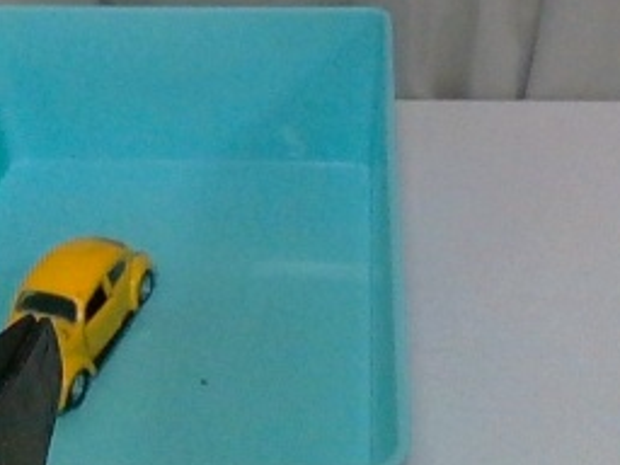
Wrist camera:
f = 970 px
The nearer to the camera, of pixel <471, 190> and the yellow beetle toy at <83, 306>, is the yellow beetle toy at <83, 306>.
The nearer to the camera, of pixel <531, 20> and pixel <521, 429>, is pixel <521, 429>.
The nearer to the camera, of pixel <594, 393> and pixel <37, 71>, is pixel <594, 393>.
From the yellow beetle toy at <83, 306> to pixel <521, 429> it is 7.6 inches.
